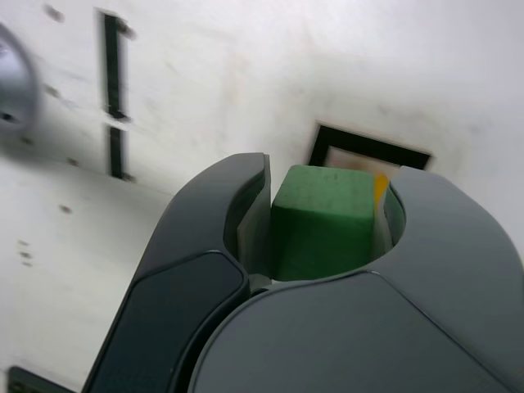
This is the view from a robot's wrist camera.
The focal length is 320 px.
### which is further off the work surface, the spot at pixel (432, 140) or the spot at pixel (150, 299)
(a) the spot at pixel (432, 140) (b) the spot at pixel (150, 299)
b

